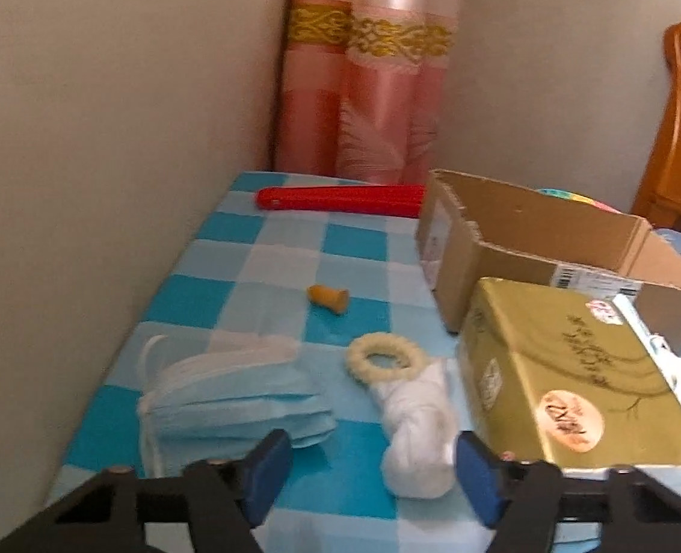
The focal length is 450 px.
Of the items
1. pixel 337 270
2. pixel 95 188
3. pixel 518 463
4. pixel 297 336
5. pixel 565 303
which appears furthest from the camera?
pixel 337 270

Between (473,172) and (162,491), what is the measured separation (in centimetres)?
118.3

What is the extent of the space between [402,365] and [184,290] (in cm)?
15.5

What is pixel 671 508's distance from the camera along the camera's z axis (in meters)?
0.061

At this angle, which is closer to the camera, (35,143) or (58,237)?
(35,143)

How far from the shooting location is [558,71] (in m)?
0.979

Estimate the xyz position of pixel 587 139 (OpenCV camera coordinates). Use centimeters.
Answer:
(66.2, -39.5, 106.0)

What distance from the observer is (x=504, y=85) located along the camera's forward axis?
101.8 centimetres

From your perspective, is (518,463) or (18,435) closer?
(518,463)

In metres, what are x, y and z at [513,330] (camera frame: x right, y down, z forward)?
(0.080, 0.024, 0.196)

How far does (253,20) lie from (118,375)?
37.3 cm

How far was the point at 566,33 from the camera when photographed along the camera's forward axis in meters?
0.922

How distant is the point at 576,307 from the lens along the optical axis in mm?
218

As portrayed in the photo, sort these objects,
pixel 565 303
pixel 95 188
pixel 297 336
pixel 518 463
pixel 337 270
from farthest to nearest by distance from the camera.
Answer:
pixel 337 270
pixel 297 336
pixel 565 303
pixel 95 188
pixel 518 463

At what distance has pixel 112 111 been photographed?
19.7 cm

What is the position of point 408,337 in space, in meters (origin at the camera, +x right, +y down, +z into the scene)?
(0.043, 0.038, 0.277)

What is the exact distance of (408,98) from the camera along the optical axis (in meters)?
0.525

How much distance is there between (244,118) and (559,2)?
928 mm

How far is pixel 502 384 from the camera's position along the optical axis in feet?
0.611

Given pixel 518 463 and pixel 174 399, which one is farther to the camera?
pixel 174 399

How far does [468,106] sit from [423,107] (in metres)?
0.528

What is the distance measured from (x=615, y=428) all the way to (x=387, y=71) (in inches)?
18.23

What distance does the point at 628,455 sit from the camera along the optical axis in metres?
0.134
